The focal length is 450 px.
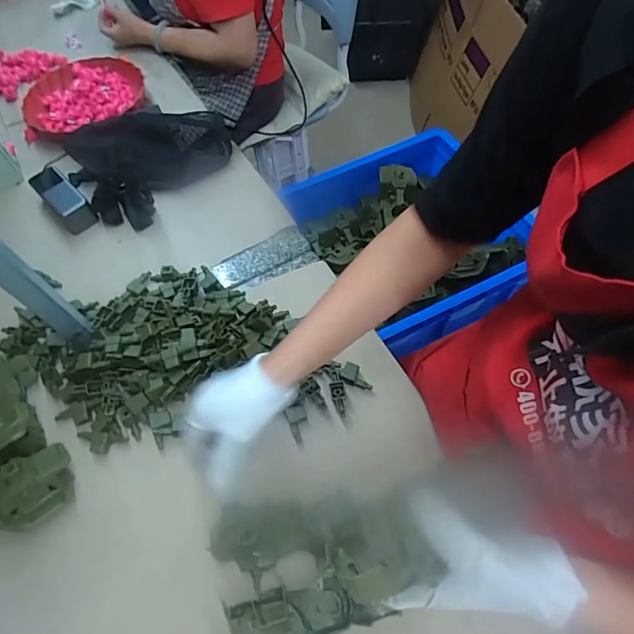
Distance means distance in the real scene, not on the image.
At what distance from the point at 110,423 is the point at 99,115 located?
66.3 centimetres

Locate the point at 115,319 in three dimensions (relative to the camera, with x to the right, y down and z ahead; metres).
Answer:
(-0.292, 0.004, 0.642)

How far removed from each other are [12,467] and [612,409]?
1.875ft

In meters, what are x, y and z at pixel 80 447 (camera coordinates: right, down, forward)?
(-0.309, 0.170, 0.579)

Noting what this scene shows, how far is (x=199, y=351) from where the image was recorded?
23.67 inches

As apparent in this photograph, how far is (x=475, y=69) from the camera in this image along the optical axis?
1435 millimetres

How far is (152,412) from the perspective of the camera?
0.596 m

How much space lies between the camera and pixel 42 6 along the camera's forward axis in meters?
1.127

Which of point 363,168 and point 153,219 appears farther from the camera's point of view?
point 363,168

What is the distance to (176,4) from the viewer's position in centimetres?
94.5

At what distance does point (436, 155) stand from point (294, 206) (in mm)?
341

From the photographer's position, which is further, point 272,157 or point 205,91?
point 272,157

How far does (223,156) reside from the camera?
2.687ft

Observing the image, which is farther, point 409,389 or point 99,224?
point 99,224

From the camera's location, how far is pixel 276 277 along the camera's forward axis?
702mm

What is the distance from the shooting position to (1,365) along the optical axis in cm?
58.2

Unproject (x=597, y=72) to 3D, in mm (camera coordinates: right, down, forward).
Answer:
(121, -106, 194)

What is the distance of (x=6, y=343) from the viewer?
645 mm

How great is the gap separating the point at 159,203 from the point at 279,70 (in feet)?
1.857

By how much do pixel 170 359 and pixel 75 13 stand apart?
112.7 cm

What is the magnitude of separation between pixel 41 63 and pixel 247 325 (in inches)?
34.76

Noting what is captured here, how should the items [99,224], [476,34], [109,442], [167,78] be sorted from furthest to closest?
[476,34], [167,78], [99,224], [109,442]

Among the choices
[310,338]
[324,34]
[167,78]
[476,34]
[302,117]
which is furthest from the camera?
[324,34]
